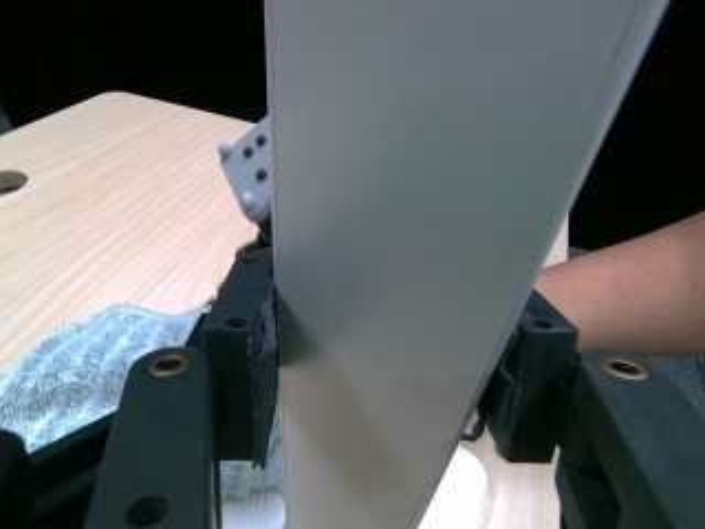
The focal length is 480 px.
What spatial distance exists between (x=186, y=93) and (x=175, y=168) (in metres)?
0.625

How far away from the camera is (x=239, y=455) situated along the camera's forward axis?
7.9cm

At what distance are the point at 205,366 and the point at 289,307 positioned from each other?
20mm

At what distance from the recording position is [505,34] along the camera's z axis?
0.175 ft

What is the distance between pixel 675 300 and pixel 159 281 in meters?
0.332

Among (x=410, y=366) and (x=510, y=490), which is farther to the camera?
(x=510, y=490)

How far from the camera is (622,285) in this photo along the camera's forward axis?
0.272m

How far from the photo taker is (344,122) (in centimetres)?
6.3

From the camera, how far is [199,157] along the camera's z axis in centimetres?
51.3

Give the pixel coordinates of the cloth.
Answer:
(69, 369)

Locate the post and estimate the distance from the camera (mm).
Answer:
(410, 254), 74 mm

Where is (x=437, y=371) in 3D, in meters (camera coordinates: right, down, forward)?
(0.015, 0.019, 0.088)

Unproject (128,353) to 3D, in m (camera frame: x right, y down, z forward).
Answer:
(-0.104, 0.041, 0.216)

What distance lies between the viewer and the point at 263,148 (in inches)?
7.21

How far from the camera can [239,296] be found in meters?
0.085

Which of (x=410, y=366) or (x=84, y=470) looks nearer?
(x=84, y=470)

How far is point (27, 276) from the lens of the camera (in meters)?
0.343

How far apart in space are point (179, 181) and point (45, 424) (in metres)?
0.310
